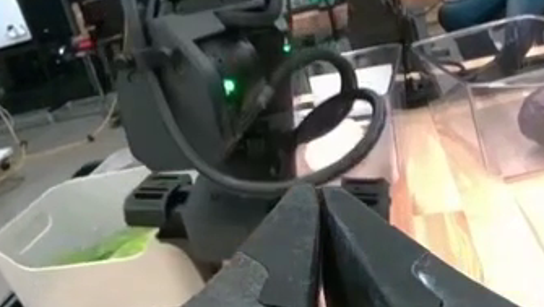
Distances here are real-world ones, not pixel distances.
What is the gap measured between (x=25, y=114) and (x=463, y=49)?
4.838 meters

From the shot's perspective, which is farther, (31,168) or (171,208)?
(31,168)

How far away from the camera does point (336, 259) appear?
0.087m

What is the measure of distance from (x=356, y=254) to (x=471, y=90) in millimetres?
414

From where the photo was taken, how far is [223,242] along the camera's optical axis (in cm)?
30.8

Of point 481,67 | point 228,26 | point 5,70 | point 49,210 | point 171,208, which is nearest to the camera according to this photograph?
point 228,26

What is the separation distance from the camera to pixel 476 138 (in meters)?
0.487

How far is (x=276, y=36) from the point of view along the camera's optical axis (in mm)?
320

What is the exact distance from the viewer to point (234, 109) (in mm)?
273

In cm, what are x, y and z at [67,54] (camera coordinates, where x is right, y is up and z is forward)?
(-179.7, 87.2, 454.7)

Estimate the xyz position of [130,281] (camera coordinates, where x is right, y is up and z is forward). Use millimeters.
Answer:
(-115, -104, 435)

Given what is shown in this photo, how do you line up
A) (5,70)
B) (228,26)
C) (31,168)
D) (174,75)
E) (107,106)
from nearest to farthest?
(174,75)
(228,26)
(31,168)
(5,70)
(107,106)

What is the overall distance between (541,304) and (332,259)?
30.7cm

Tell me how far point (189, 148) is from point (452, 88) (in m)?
0.336

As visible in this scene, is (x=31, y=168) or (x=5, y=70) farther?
(x=5, y=70)

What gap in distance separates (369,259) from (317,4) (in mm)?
2021

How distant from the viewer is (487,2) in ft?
6.947

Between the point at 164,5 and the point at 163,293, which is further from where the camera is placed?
the point at 163,293

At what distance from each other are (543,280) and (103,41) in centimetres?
435.2

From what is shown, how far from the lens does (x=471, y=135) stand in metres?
0.507

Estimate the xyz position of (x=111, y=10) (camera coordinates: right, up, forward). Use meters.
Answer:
(-1.320, 1.174, 4.232)

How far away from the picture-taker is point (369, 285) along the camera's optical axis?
7.1 centimetres

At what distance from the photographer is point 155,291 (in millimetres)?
436
